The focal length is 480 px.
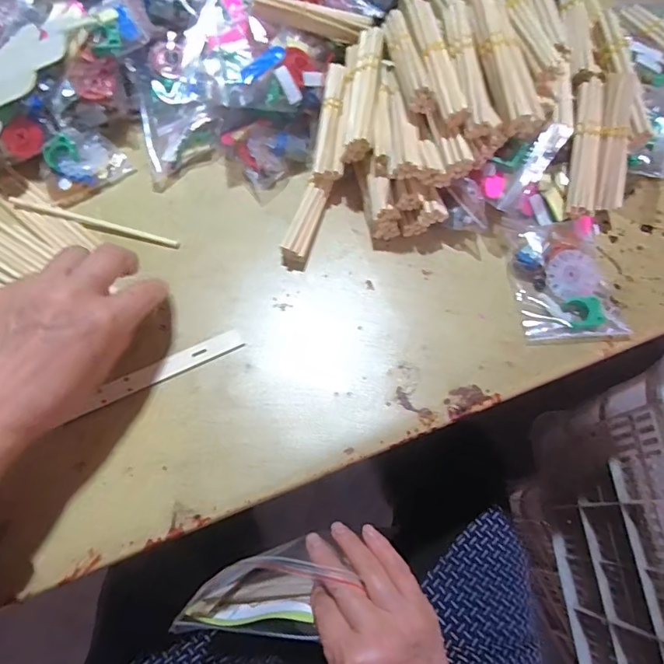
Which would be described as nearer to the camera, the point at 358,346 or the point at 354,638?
the point at 354,638

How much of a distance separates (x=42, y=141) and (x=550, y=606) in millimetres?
1044

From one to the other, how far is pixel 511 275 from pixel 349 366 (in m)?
0.155

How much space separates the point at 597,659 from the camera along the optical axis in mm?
631

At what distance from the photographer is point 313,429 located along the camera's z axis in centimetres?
34.5

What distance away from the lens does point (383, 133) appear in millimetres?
386

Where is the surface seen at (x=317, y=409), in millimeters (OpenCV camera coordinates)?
(-10, 56, 351)

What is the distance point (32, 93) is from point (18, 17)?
85 millimetres

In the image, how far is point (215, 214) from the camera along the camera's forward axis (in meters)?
0.416

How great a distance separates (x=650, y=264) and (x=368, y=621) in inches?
13.90

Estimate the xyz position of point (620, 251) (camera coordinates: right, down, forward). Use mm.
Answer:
(243, -68, 405)

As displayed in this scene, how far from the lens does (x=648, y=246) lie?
406mm

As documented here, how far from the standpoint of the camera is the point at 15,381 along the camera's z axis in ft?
0.879

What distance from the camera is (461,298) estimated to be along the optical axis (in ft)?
1.273

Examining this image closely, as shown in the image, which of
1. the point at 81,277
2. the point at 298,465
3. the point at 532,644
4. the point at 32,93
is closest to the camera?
the point at 81,277

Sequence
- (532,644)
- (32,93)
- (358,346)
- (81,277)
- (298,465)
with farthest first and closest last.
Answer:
(532,644) → (32,93) → (358,346) → (298,465) → (81,277)

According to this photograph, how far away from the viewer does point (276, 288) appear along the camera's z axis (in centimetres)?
38.9

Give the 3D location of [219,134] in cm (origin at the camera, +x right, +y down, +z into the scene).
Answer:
(-10.1, -17.7, 43.1)

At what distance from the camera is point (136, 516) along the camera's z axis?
32.4 centimetres

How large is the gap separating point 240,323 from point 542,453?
0.576 metres

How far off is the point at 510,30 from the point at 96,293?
1.157ft

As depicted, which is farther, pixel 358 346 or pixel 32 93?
pixel 32 93

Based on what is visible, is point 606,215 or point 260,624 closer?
point 260,624
